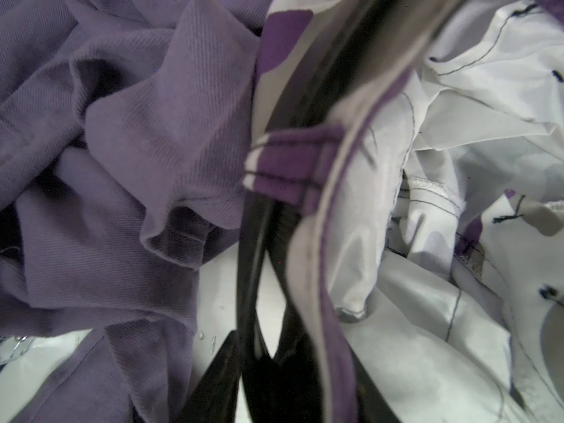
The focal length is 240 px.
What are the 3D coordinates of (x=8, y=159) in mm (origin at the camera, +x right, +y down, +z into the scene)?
(-165, -29, 143)

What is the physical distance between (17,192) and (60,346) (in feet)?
0.356

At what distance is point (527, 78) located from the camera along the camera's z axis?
128 millimetres

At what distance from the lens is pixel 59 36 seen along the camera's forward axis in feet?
0.555

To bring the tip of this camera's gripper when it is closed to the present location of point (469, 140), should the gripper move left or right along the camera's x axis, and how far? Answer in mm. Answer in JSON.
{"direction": "right", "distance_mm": 112}

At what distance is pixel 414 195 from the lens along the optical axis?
0.138 meters

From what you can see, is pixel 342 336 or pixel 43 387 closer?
pixel 342 336

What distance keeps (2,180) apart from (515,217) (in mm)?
298

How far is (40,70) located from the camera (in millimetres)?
153

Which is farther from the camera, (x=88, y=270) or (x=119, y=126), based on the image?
(x=88, y=270)

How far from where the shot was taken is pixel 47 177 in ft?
0.485

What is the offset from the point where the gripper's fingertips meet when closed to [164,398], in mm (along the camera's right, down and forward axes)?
(-67, 51, 41)

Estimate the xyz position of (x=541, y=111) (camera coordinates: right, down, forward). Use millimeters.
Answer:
(143, -52, 130)

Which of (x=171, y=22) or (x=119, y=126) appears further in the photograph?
(x=171, y=22)

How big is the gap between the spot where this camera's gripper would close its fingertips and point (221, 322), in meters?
0.102

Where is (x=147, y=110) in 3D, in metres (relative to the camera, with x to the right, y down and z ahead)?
(-0.055, -0.039, 0.097)

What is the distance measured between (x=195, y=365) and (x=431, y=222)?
0.601ft

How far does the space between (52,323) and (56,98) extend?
125mm

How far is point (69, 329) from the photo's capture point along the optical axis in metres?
0.132

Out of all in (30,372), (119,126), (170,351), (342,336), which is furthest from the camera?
(30,372)

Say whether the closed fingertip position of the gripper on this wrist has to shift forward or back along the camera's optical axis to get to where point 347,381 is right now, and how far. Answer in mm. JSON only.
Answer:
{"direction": "back", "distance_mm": 34}

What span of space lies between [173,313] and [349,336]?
0.098 m

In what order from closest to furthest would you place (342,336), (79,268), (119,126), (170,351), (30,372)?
(342,336), (119,126), (79,268), (170,351), (30,372)

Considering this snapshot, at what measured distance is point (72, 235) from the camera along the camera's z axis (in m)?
0.132

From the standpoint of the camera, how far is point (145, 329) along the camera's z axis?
0.445 feet

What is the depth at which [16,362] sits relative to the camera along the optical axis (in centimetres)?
17.1
